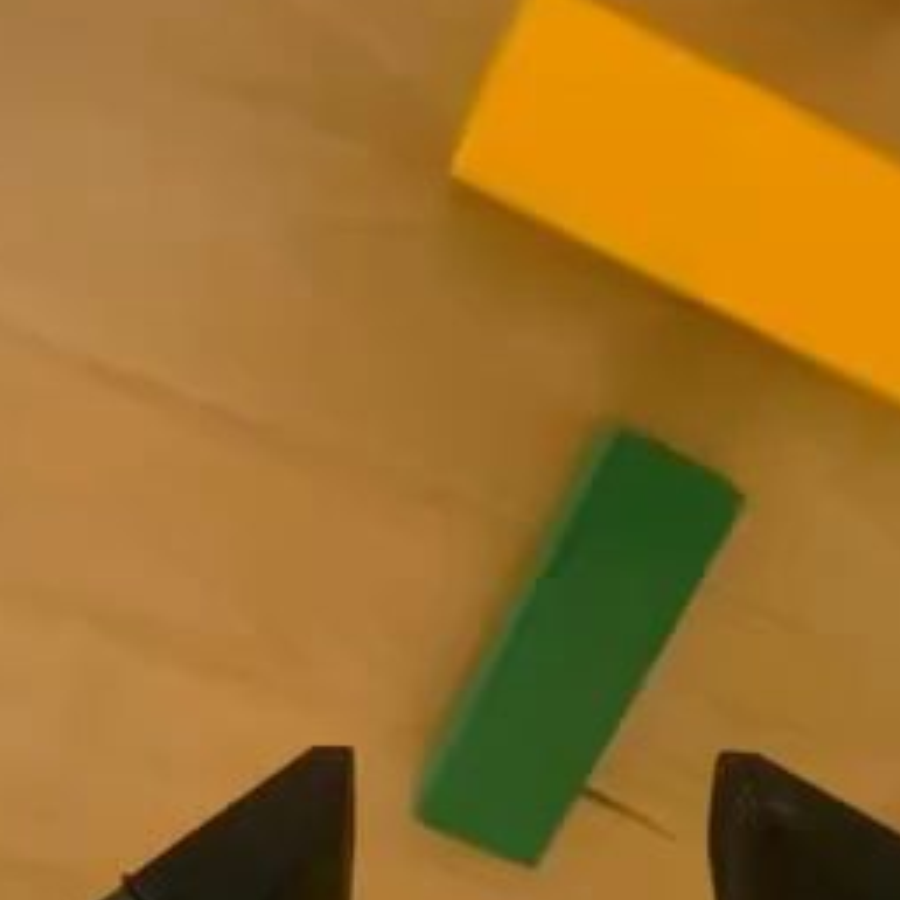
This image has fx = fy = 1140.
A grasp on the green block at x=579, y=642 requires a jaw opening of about 2.7 cm.
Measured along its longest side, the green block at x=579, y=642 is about 8.1 cm.
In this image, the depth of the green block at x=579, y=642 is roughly 20.3 cm.
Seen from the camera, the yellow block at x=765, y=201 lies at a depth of 18.1 cm.
